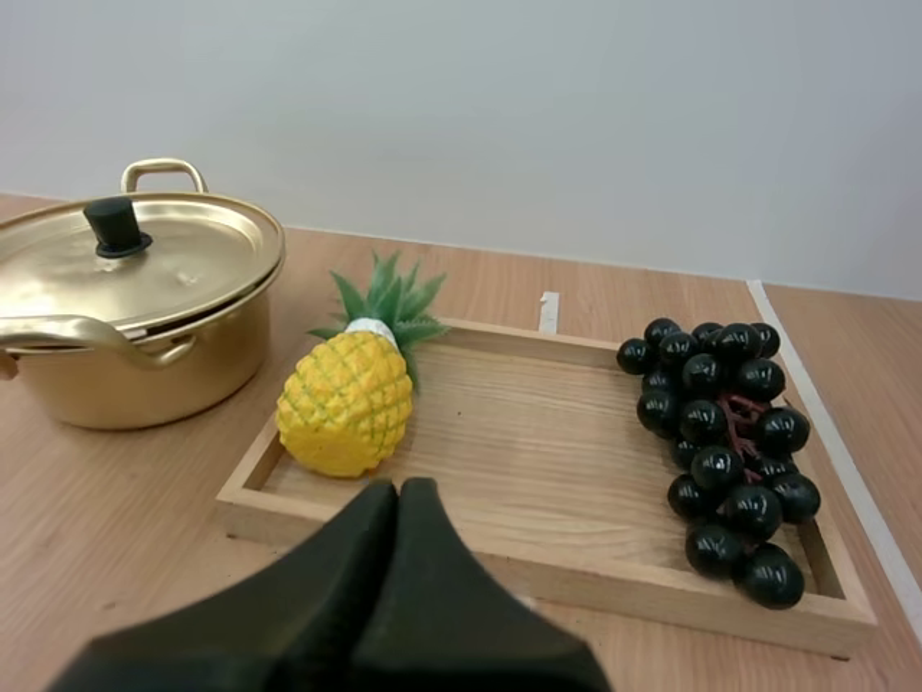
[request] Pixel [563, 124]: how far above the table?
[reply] approx. 10.9 cm
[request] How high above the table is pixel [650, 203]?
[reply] approx. 5.5 cm
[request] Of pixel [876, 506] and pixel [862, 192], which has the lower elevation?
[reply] pixel [876, 506]
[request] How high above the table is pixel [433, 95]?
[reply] approx. 12.2 cm
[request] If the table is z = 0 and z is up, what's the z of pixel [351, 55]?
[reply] approx. 14.5 cm
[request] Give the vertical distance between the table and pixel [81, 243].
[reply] approx. 7.7 cm
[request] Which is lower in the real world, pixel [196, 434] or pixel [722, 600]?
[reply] pixel [196, 434]
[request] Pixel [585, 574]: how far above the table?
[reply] approx. 2.1 cm
